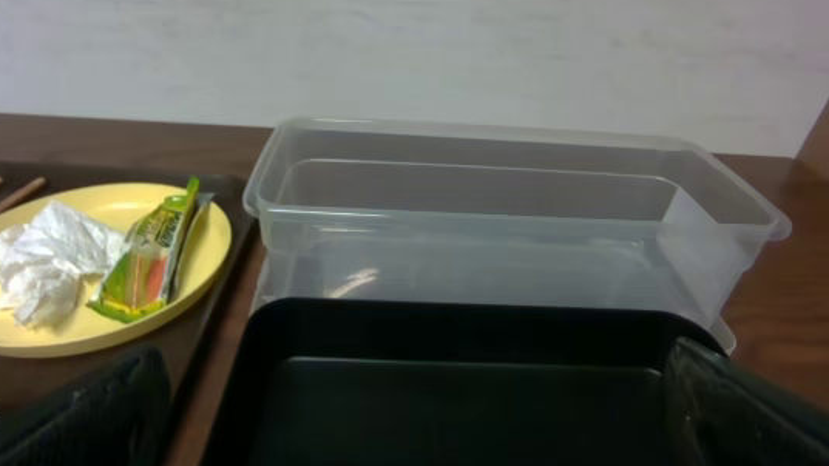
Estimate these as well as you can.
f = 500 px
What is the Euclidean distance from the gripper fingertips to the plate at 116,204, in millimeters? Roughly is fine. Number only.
400
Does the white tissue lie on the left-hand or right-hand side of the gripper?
left
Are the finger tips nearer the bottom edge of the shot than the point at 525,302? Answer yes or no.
yes
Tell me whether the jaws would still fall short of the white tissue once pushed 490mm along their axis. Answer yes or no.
no
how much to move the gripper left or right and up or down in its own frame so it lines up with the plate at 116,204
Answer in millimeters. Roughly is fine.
left 241, down 101
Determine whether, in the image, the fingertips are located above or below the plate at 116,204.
below
